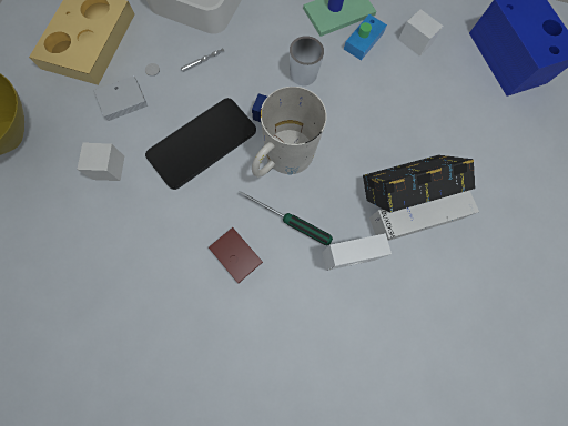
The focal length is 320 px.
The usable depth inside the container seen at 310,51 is 49 mm.
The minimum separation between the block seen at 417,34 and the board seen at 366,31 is 27 mm.
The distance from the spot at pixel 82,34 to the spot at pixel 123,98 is 128 mm.
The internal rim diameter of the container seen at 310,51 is 44 mm.
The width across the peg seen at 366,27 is 18 mm.
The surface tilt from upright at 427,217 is 90 deg.
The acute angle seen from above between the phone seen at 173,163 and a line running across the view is 39 deg.
